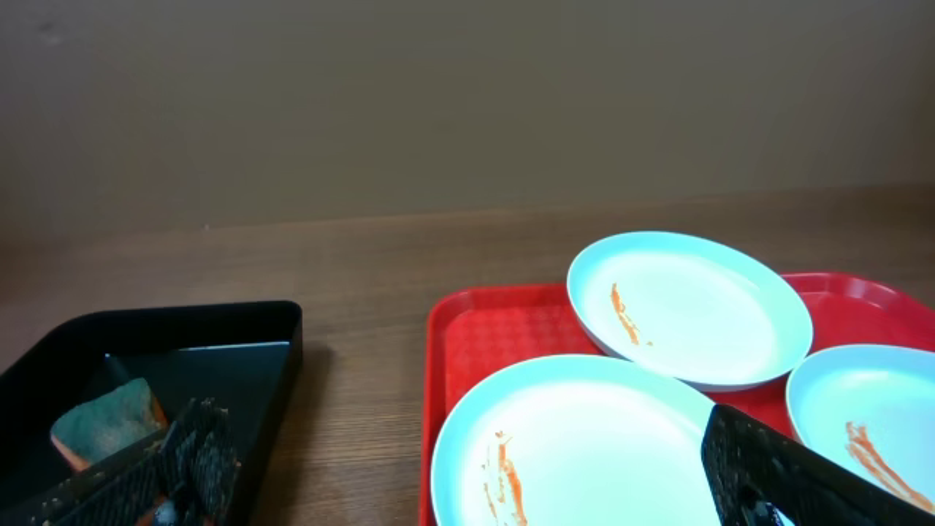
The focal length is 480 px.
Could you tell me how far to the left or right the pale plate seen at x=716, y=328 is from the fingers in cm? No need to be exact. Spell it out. Twenty centimetres to the right.
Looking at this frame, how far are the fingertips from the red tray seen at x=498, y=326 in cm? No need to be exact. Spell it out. Thirty-one centimetres.
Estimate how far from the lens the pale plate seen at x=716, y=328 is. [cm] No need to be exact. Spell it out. Thirty-eight centimetres.
